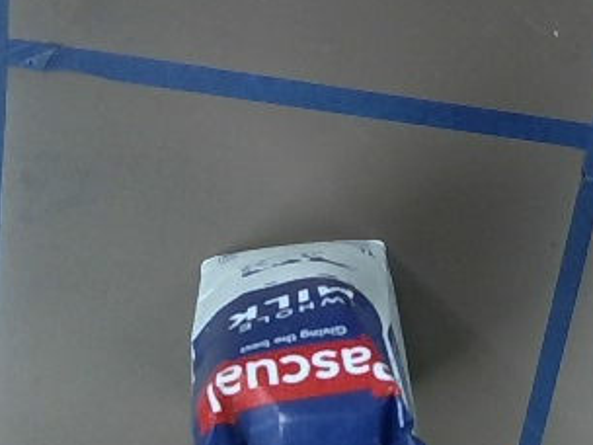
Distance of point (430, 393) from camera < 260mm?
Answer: Nope.
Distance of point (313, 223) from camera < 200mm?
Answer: Nope.
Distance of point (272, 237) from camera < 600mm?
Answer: Yep.
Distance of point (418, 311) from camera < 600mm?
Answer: Yep.
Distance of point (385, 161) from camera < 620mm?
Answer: Yep.
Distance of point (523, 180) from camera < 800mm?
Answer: Yep.
